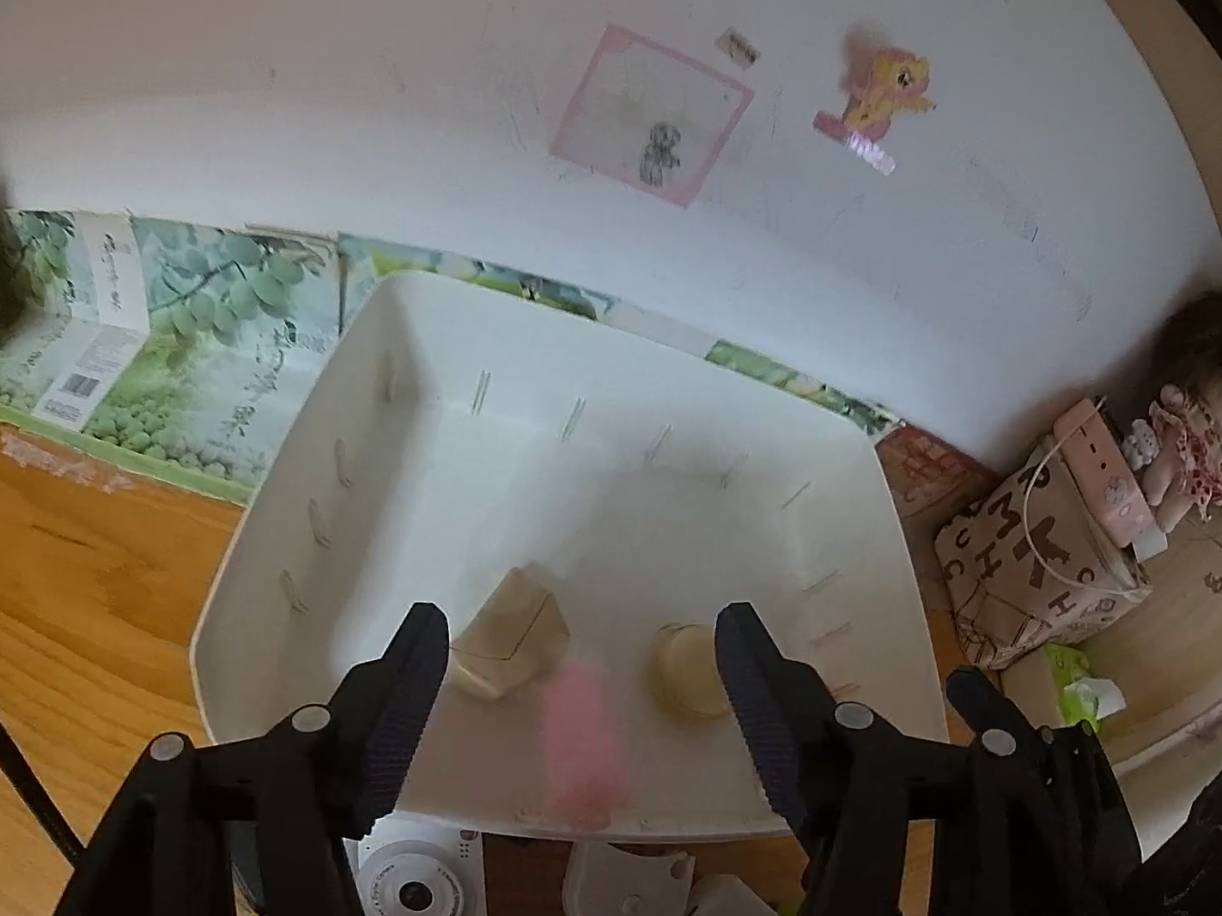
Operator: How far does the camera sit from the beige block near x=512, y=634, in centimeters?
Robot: 22
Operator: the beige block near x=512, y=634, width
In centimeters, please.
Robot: 4
